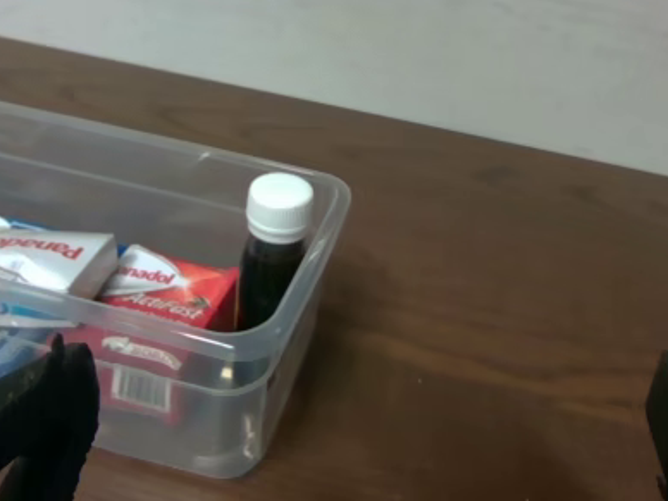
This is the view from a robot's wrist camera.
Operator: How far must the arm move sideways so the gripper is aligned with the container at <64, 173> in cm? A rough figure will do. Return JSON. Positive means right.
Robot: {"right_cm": -19}
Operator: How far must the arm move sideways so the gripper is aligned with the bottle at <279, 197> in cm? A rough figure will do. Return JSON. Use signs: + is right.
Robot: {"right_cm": -4}
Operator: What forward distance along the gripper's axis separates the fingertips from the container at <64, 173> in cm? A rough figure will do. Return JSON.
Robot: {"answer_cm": 24}
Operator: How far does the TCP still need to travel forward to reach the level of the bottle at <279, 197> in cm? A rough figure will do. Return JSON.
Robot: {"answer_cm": 15}
